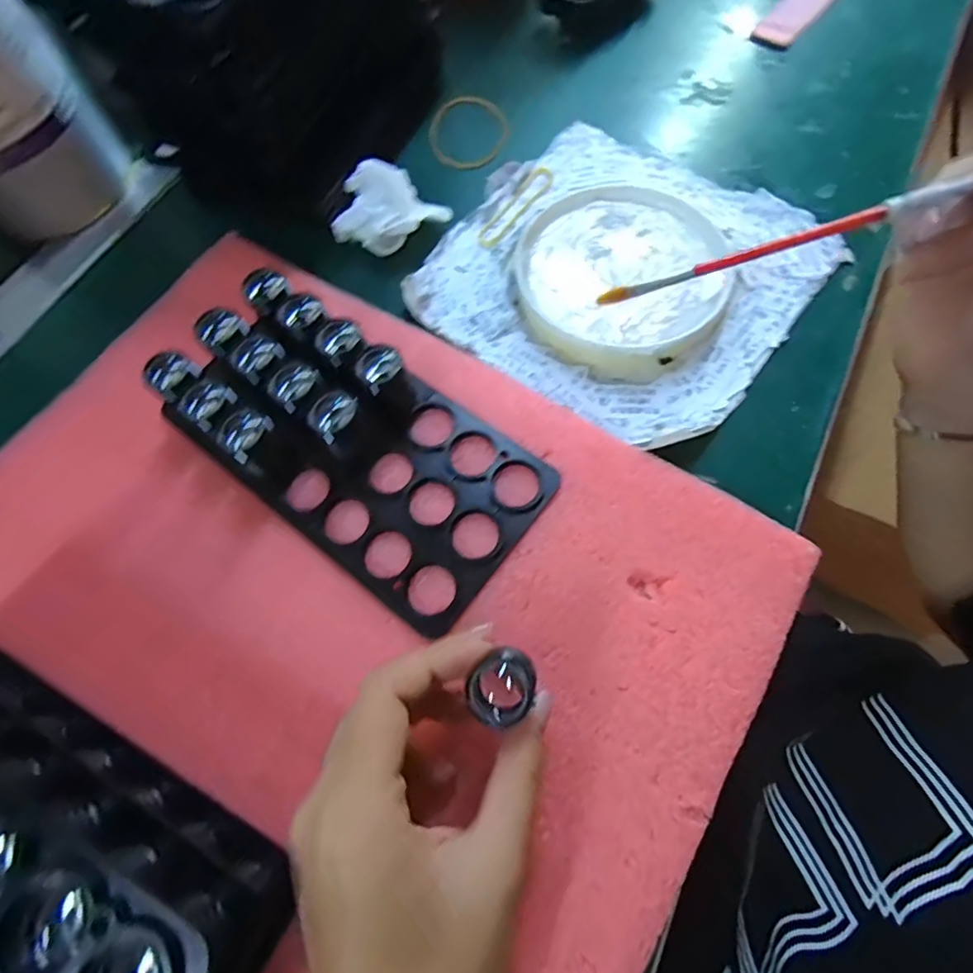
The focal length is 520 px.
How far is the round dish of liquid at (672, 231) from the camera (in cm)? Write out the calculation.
Edge pixels: (513, 280), (733, 280)
Physical size: about 12.7 cm
Size in the image = 733 - 513 = 220 px
Distance from the camera = focal length * physical size / size in the image = 520 * 12.7 / 220 = 30.0 cm
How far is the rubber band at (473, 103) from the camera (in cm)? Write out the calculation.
Edge pixels: (427, 133), (510, 133)
Physical size: about 5.9 cm
Size in the image = 510 - 427 = 83 px
Distance from the camera = focal length * physical size / size in the image = 520 * 5.9 / 83 = 37.0 cm
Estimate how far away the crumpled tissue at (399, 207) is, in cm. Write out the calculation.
Edge pixels: (346, 179), (451, 219)
Physical size: about 6.8 cm
Size in the image = sqrt((451 - 346)^2 + (219 - 179)^2) = 112 px
Distance from the camera = focal length * physical size / size in the image = 520 * 6.8 / 112 = 31.6 cm
